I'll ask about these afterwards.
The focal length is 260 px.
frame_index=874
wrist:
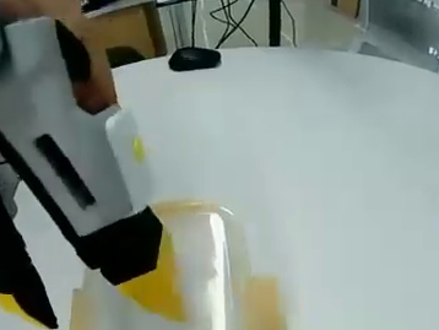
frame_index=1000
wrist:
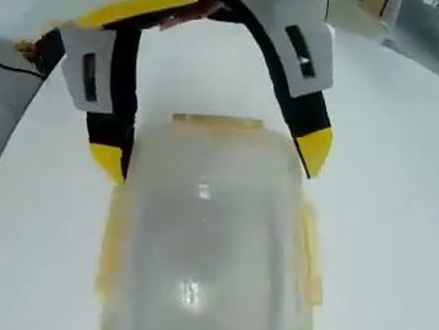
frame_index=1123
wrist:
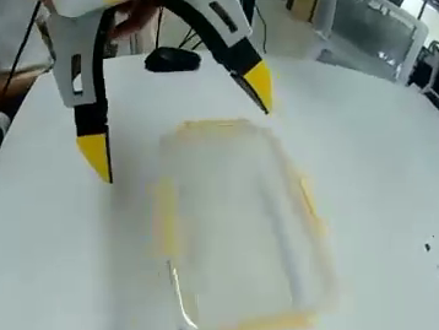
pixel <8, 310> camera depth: 15.1 centimetres.
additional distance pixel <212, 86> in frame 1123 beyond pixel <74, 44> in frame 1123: 29.2 centimetres.
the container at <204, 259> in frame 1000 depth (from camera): 17.3 centimetres.
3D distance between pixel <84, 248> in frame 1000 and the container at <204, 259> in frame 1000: 10.5 centimetres.
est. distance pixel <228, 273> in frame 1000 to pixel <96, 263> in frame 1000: 10.8 centimetres.
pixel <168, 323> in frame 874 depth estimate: 18.3 centimetres.
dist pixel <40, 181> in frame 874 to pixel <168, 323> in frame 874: 17.5 centimetres.
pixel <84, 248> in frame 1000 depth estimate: 18.7 centimetres.
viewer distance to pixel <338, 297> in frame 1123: 21.0 centimetres.
